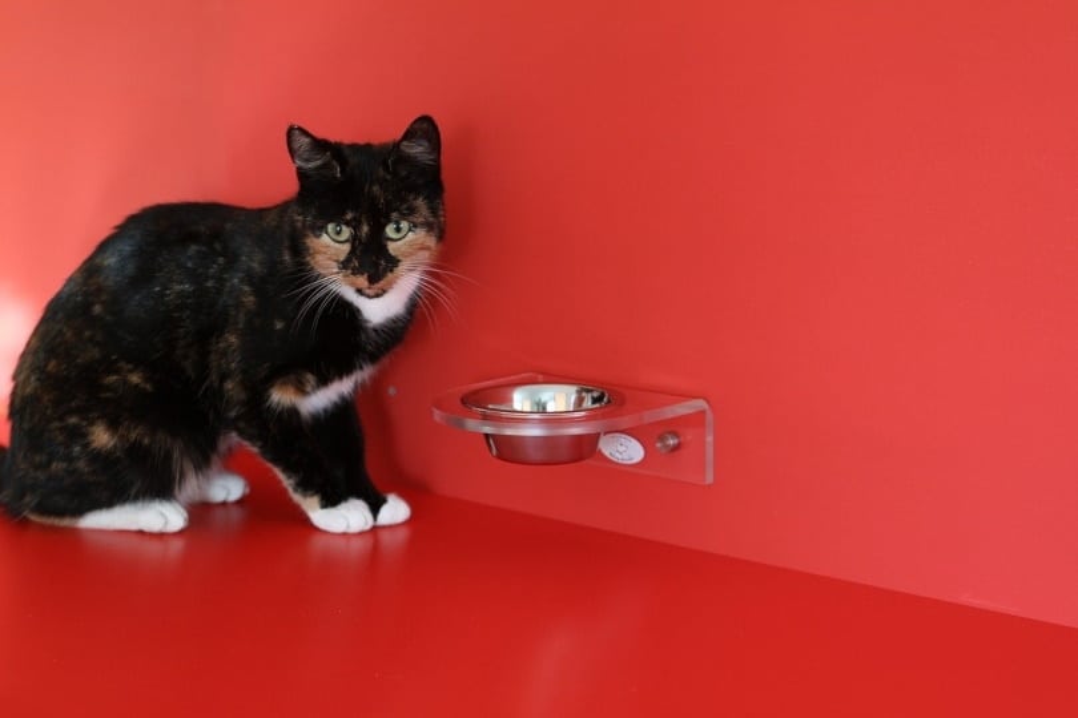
the wall-mounted bowl holder major axis length: 185 mm.
depth at the wall-mounted bowl holder: 1055 mm.
lens-to-stainless steel bowl at [540, 420] distance: 1058 mm.
